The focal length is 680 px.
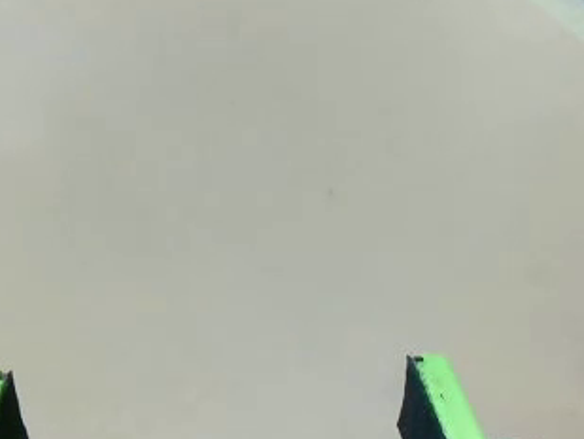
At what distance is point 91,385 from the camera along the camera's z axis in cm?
31.2

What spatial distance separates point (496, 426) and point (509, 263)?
0.085m

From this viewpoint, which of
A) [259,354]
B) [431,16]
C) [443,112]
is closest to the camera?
[259,354]

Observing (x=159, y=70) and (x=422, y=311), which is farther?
(x=159, y=70)

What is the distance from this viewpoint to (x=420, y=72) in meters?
0.414

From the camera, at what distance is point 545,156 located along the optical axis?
374 mm

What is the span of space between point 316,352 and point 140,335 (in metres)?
0.085

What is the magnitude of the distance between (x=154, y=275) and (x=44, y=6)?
0.256 meters

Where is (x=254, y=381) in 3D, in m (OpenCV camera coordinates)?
(-0.016, 0.074, 0.311)

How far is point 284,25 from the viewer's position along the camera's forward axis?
0.443 metres

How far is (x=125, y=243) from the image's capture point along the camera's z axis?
35.6 cm

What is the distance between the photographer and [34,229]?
364 mm

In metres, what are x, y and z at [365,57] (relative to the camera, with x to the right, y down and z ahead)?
(0.047, -0.100, 0.422)

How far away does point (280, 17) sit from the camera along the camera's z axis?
44.9 centimetres

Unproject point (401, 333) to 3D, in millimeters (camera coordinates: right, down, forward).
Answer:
(52, 54, 321)

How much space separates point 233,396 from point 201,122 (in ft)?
0.554

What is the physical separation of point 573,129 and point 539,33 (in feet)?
0.274

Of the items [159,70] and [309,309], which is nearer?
[309,309]

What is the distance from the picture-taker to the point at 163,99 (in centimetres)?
41.4

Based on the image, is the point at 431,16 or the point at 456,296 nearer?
the point at 456,296

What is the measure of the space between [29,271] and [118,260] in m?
0.050

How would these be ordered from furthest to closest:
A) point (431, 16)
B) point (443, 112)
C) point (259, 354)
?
point (431, 16) → point (443, 112) → point (259, 354)

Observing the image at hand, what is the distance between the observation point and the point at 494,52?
0.420 metres
